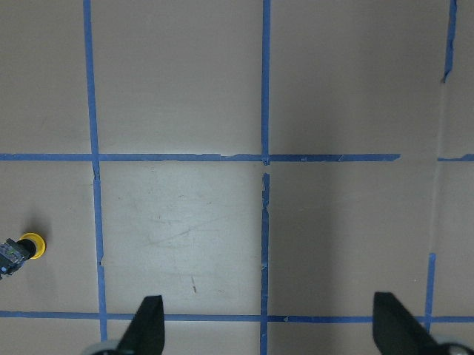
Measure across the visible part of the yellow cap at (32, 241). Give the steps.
True span ≈ 3.7 cm
Edge pixels: (28, 233), (41, 256)
Apparent span = √((41 − 28)² + (256 − 233)²) = 26 px
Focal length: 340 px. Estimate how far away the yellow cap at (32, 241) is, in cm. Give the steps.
Distance = focal length × true span ÷ apparent span = 340 × 3.7 ÷ 26 = 48.4 cm
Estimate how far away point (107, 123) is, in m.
0.479
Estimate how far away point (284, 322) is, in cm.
51.2
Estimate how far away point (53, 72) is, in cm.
47.2
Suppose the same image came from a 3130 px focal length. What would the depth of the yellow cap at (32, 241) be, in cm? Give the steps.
Distance = focal length × true span ÷ apparent span = 3130 × 3.7 ÷ 26 = 445.4 cm
